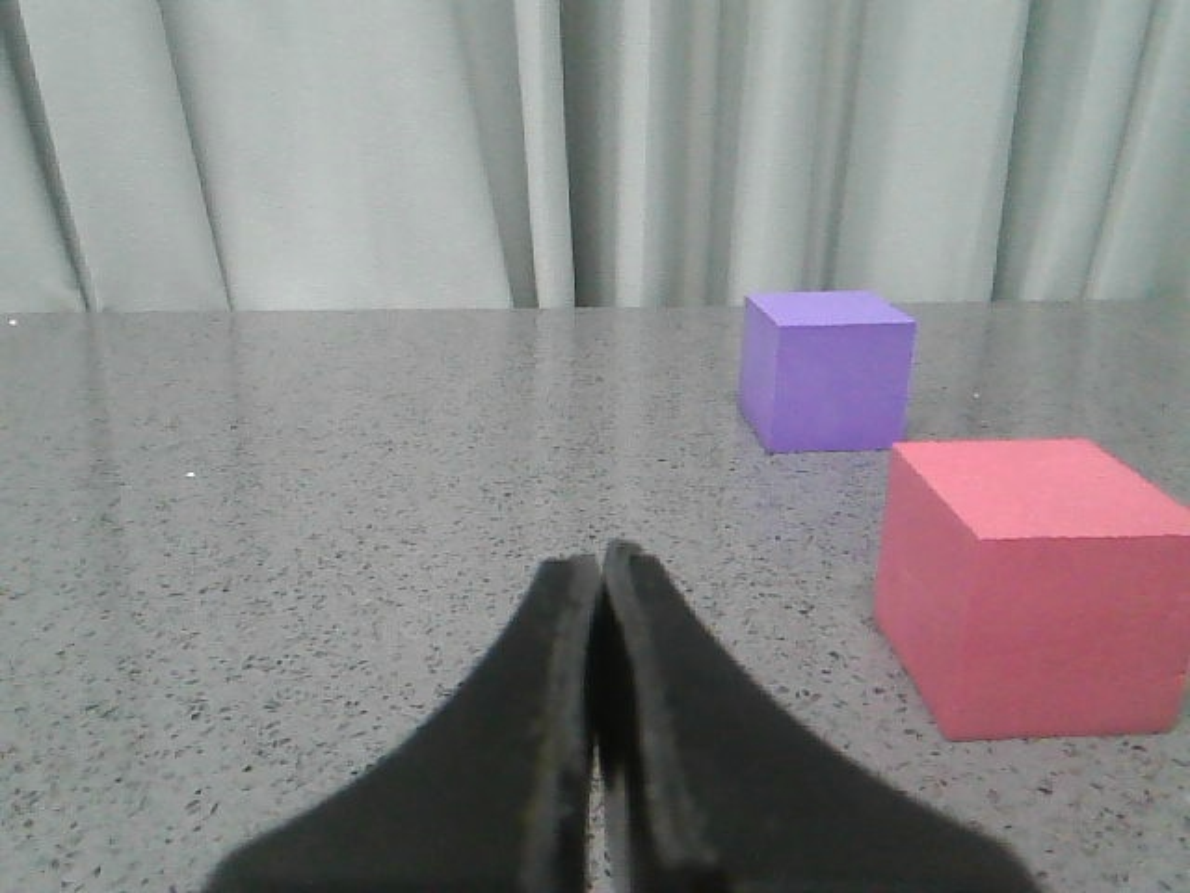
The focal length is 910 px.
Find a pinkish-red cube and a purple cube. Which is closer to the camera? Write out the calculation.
Pinkish-red cube: at (1034, 572), depth: about 22.0 cm
Purple cube: at (828, 354), depth: about 39.4 cm
Depths: 22.0 < 39.4
Closer: pinkish-red cube
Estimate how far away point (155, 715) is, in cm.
24.7
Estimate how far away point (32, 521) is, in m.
0.35
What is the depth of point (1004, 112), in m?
0.63
